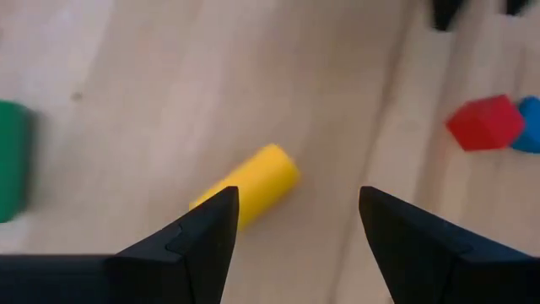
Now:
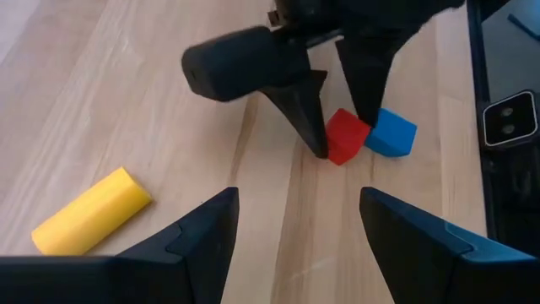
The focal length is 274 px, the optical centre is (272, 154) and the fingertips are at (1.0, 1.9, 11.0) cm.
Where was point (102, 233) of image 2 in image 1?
[261, 205]
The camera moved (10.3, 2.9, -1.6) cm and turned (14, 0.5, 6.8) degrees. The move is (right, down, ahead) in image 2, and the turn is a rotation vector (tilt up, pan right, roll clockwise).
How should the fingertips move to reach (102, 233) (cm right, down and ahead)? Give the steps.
In image 1: (261, 205)
Lens distortion: small
With the camera's turn undone = (261, 205) rotated by (-14, -0.5, -6.8) degrees = (268, 280)
Shift in x = 268 − 102 = 166 px
Pixels from centre = 268 − 272 = -4 px
Depth = (focal length × move right − pixels from centre × move ahead) / shift = (274 × 10.3 − (-4) × (-1.6)) / 166 = (2822.2 − 6.4) / 166 = 2815.8 / 166 = 17.0 cm
Right of the camera = (x − centre x) × depth / focal length = (102 − 272) × 17.0 / 274 = -10.5 cm
Down from the camera = (y − centre y) × depth / focal length = (233 − 154) × 17.0 / 274 = 4.9 cm
From the fingertips = (right, down, depth) − fingertips = (-10.5, 4.9, 17.0) − (1.0, 1.9, 11.0) = (-11.5, 3.0, 6.0) cm
Between the fingers? no
